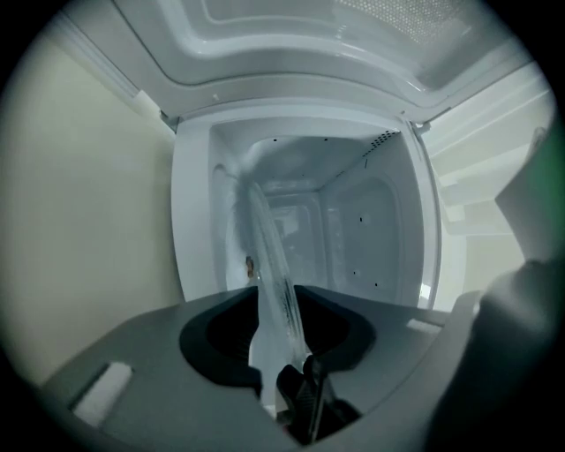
Operator: Depth to point (291, 149), please. Answer in millimetres. Return JSON.
Robot: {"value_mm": 164}
Operator: the depth at point (243, 130) in millimetres? Return JSON.
Robot: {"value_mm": 90}
Operator: From this vantage point, how far off is point (338, 221) in millimetres? Return JSON.
Robot: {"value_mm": 276}
Operator: What's the depth of point (181, 182) in this frame in millimetres? Return JSON.
Robot: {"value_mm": 74}
Operator: Answer this for the image: point (340, 199) closer to the camera than point (388, 141)? Return JSON.
Robot: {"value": false}
Operator: Tell me the distance from the viewpoint to point (318, 250). Answer in millimetres. Return JSON.
Robot: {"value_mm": 346}
